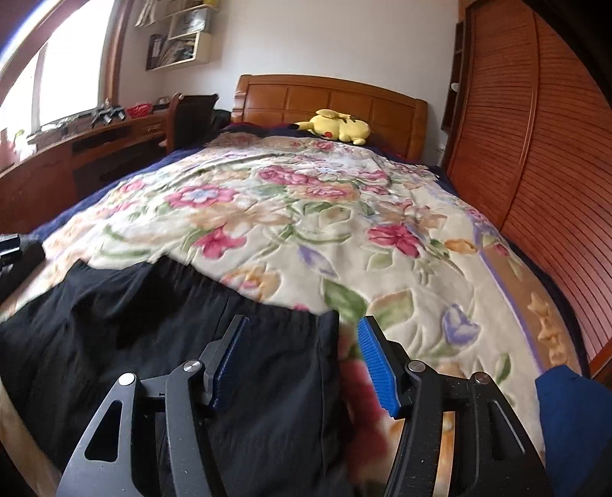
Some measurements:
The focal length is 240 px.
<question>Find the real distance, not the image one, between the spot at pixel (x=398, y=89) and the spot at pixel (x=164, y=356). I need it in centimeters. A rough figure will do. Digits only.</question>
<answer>198</answer>
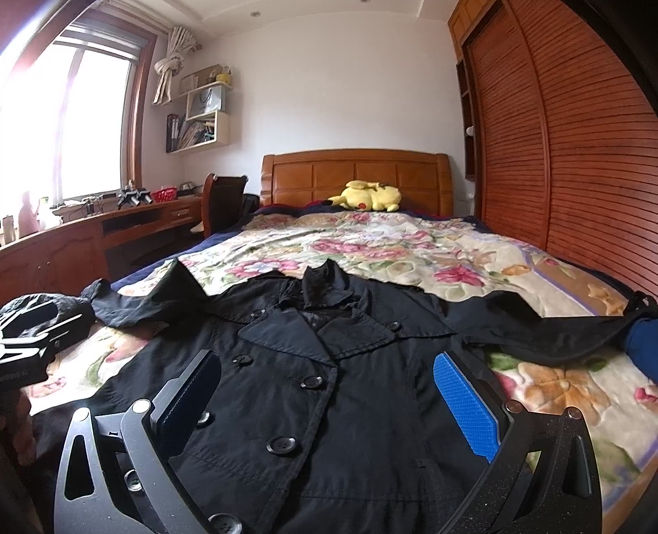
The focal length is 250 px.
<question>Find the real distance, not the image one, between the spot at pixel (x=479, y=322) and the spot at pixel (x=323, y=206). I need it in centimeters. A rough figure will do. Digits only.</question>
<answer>138</answer>
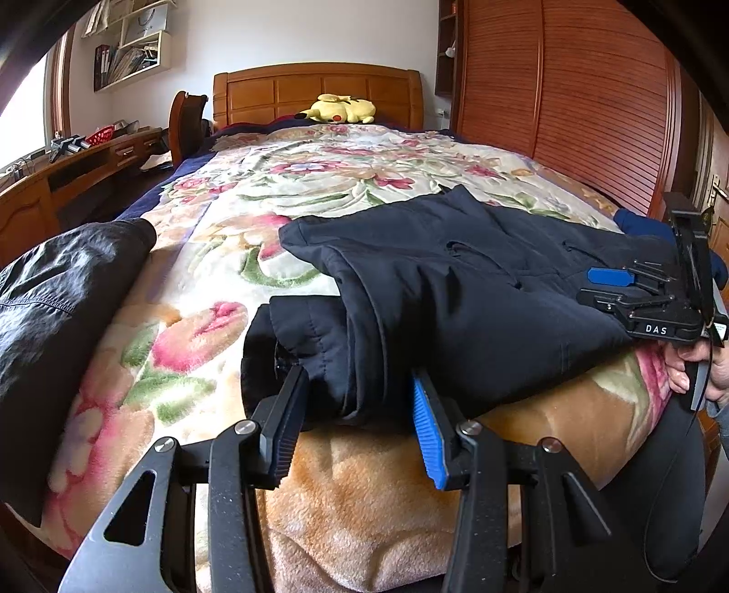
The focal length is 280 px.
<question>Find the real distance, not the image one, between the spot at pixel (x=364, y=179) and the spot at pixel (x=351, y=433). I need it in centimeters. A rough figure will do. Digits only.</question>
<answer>56</answer>
